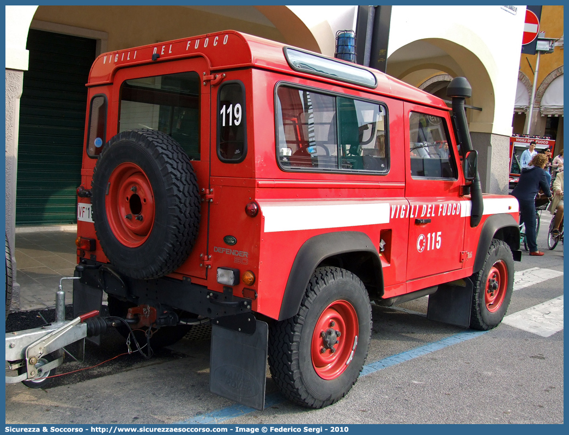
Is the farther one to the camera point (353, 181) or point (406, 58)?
point (406, 58)

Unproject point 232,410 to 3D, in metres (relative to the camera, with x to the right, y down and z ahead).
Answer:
(-0.35, 1.30, 3.49)

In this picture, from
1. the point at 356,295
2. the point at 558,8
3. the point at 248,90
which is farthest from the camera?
the point at 558,8

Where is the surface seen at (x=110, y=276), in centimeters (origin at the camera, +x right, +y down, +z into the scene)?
(-130, 44, 391)

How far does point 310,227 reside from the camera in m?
3.39

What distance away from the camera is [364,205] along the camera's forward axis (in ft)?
12.6

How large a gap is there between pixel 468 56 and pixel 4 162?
8755mm

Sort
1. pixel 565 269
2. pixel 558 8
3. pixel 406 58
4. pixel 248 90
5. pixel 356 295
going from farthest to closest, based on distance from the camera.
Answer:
pixel 558 8 > pixel 406 58 > pixel 565 269 > pixel 356 295 > pixel 248 90

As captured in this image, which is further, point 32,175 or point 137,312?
point 32,175

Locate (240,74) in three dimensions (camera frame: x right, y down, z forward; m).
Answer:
(-0.27, -0.87, 3.18)

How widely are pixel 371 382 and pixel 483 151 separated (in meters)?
8.45

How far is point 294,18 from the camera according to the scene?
7.24 metres

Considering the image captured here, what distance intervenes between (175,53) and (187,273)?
1.49 meters

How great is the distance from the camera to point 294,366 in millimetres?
3336

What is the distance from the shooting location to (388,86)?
4.22m

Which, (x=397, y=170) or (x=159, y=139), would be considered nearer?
(x=159, y=139)

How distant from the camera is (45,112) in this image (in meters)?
8.95

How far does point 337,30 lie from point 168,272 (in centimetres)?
559

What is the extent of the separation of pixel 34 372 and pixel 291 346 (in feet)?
5.05

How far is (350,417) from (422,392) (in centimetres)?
75

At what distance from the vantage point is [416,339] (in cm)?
523

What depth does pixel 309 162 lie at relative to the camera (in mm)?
3531

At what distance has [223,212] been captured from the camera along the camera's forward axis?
3262 millimetres
